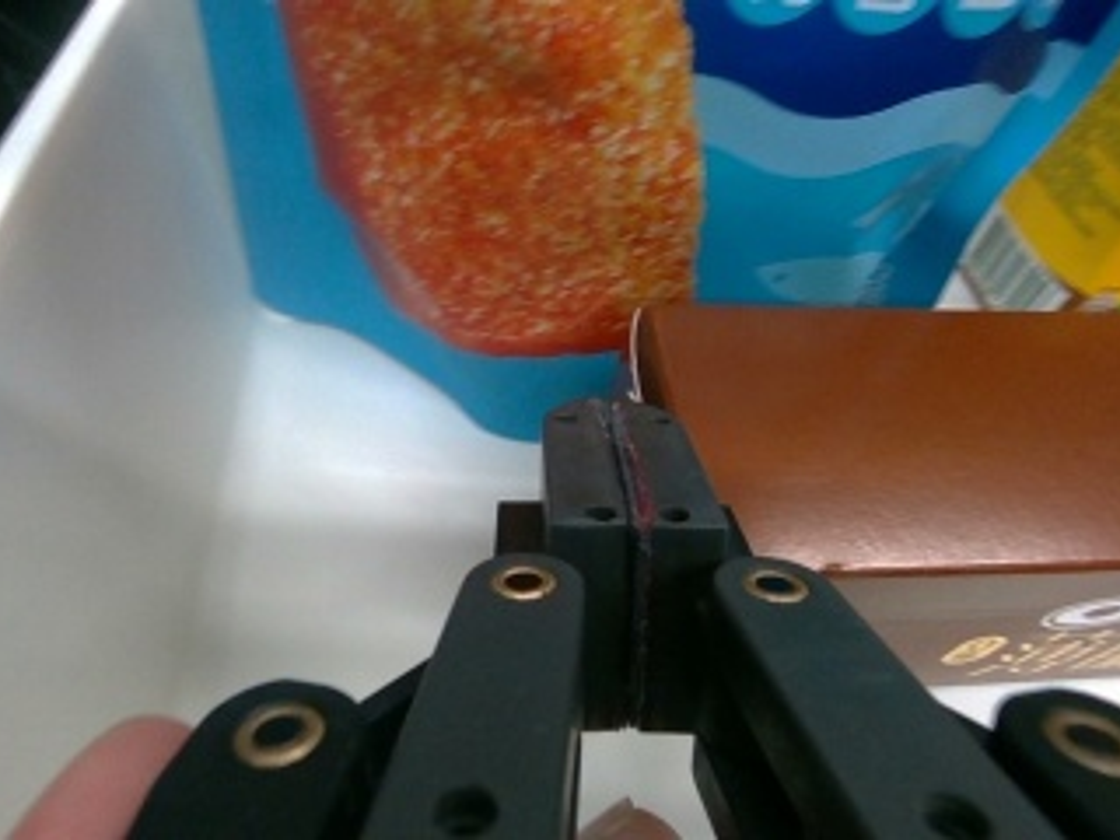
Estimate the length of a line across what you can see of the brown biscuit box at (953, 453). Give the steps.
Real size ≈ 5.5 cm
Edges: (949, 681), (957, 313)
Apparent size = √((957 - 949)² + (681 - 313)²) = 368 px
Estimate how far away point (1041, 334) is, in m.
0.115
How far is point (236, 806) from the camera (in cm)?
4.9
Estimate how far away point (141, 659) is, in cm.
11.9
